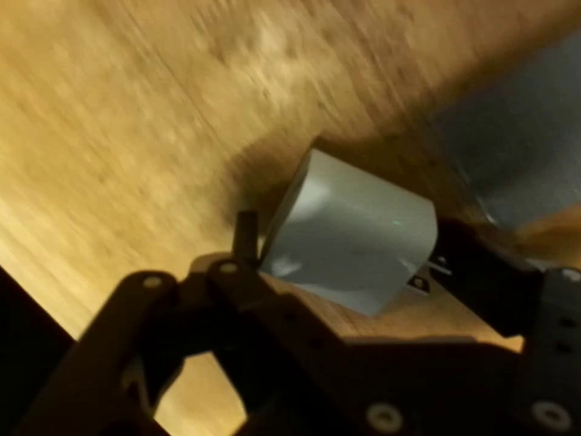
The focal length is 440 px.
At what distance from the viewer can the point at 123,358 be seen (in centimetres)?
8.4

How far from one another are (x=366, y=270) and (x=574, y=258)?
0.253 ft

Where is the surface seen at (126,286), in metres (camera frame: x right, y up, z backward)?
(-0.040, -0.017, -0.108)

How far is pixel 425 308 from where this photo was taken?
180 millimetres

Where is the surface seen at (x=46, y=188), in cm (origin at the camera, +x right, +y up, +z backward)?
(-10.9, 1.3, -19.4)

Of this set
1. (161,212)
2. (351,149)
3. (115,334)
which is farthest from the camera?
(161,212)

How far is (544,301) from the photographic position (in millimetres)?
101

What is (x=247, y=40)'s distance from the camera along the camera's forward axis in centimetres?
14.3

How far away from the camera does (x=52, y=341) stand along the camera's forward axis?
0.26 m

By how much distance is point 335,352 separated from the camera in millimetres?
80

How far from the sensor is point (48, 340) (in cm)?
25.8

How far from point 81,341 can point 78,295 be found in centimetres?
15.4

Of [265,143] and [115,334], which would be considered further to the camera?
[265,143]

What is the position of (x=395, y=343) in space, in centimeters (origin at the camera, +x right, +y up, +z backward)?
(2.2, -2.7, -9.6)

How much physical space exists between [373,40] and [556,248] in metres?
0.09

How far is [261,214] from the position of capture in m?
0.17

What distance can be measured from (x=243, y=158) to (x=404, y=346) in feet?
0.31

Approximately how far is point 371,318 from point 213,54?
12.2 centimetres

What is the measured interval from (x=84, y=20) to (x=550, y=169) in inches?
6.36

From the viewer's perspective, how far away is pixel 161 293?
4.17 inches

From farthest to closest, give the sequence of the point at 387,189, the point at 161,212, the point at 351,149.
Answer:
the point at 161,212, the point at 351,149, the point at 387,189

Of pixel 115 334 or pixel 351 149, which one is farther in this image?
pixel 351 149
